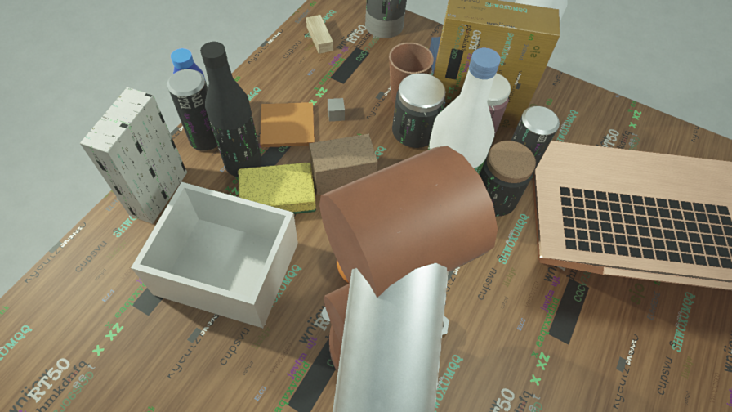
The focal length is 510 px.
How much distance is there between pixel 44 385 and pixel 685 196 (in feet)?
3.12

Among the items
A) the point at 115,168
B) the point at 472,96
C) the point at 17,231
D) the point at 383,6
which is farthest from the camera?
the point at 17,231

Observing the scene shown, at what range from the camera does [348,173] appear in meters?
0.77

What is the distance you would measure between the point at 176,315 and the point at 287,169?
0.853 ft

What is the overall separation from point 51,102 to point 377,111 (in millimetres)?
1658

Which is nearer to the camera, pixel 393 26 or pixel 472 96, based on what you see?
pixel 472 96

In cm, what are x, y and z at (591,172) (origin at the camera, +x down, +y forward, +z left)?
(-5.4, 82.9, -36.5)

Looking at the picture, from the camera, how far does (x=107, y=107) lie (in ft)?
6.49

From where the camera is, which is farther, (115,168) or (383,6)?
(383,6)

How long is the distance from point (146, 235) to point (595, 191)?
0.69 metres

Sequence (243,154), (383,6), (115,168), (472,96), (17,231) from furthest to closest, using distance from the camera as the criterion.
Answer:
(17,231), (383,6), (243,154), (115,168), (472,96)

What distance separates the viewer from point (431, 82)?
31.34 inches

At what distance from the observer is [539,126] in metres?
0.71

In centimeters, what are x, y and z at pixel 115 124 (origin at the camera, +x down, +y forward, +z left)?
(-10.1, 63.5, 31.1)

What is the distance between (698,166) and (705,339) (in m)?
0.30

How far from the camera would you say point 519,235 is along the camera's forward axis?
776 mm

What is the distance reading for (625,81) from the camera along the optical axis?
2.17 meters

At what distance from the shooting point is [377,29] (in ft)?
3.22

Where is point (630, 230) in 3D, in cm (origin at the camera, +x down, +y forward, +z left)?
(3.8, 77.3, -39.9)

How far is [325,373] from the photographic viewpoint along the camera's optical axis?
65.6 centimetres

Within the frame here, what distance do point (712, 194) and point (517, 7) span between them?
43.5cm

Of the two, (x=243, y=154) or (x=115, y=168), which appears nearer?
(x=115, y=168)

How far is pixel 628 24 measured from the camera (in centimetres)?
237.0
